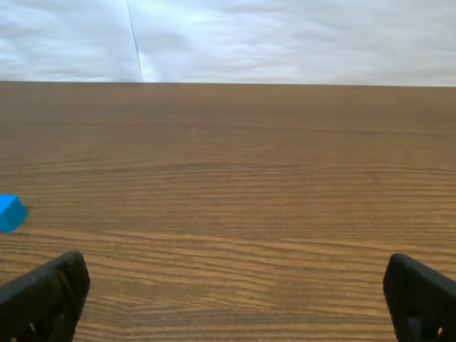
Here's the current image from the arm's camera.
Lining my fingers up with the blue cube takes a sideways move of 0.228 meters left.
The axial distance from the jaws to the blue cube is 0.168 meters.
